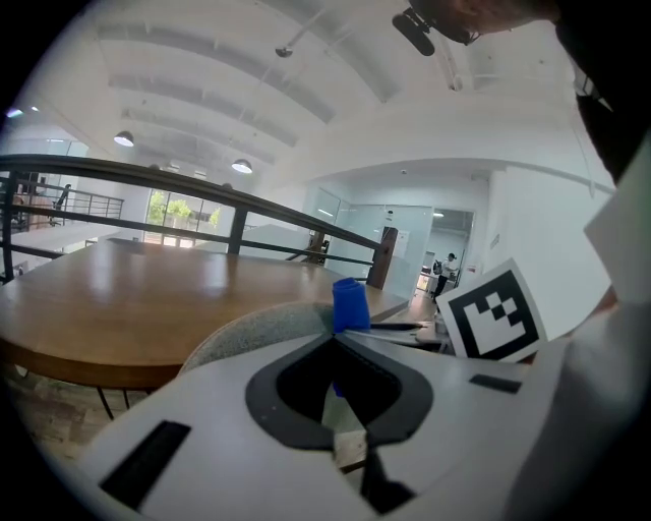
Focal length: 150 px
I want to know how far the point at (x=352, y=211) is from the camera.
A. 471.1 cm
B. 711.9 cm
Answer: A
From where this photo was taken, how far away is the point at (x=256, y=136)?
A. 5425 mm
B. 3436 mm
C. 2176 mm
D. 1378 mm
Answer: B
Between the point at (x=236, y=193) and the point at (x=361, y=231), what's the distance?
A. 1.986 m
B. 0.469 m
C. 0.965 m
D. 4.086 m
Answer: D
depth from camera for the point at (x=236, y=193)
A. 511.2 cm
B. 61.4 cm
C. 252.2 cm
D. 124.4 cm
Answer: B
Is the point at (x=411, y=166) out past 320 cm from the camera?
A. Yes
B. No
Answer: B
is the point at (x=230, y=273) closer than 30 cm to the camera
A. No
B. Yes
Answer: A
